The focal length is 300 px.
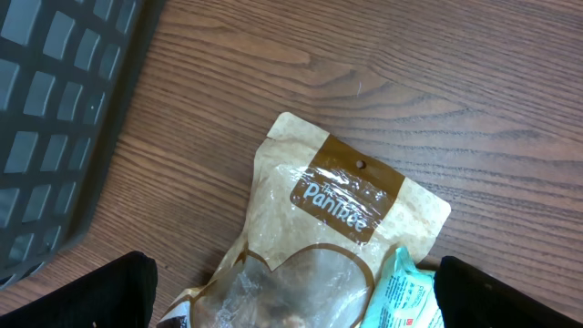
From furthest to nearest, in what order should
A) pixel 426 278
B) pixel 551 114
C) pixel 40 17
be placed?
1. pixel 551 114
2. pixel 426 278
3. pixel 40 17

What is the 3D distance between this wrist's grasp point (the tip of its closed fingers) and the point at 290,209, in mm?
126

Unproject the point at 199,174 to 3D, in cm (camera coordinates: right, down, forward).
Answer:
(-8.3, 0.9, 26.2)

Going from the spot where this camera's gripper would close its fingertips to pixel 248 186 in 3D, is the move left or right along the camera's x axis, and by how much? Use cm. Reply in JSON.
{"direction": "left", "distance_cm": 3.7}

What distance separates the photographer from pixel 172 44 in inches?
10.56

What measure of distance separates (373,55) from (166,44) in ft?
0.606

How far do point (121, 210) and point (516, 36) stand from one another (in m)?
0.364

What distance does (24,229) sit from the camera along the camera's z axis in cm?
19.6

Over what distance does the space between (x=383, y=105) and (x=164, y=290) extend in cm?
25.0

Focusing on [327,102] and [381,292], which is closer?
[381,292]

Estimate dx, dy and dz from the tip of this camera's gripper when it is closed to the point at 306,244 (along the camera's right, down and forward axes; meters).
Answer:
(0.011, 0.026, 0.127)

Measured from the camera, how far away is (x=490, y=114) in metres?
0.229

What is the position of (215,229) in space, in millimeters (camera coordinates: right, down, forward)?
(-67, 57, 259)

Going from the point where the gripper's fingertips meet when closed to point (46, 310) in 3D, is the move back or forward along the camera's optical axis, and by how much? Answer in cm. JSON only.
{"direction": "back", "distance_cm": 3.7}

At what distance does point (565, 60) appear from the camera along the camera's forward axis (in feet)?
0.730

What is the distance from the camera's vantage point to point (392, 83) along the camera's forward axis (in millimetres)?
240

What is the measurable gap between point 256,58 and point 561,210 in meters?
0.269

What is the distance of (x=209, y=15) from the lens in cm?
26.4

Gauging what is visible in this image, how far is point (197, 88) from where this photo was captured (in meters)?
0.264

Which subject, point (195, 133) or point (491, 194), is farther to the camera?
point (195, 133)

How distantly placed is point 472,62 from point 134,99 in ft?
0.957

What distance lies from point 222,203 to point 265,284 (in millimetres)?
81

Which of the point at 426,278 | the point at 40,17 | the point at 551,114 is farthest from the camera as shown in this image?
the point at 551,114

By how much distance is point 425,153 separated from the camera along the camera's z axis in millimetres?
235

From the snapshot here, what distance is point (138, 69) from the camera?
0.867 ft

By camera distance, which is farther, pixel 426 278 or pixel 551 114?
pixel 551 114

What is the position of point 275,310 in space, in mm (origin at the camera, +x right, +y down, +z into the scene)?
(-12, 107, 217)
